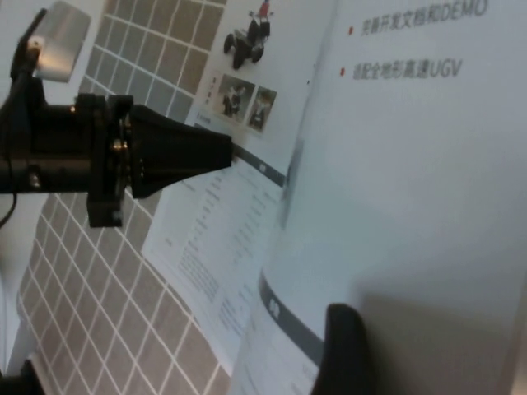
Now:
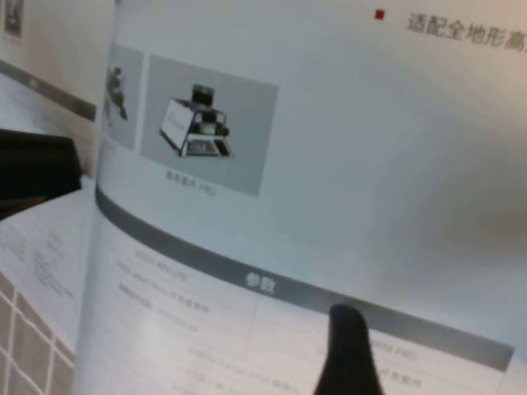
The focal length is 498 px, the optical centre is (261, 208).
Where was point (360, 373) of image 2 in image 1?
on the gripper
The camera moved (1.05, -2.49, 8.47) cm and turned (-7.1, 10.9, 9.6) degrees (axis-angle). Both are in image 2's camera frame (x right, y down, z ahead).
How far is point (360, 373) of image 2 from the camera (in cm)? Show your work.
In image 1: it moves with the camera, so can't triangulate
Depth by eye ≈ 8.7 cm
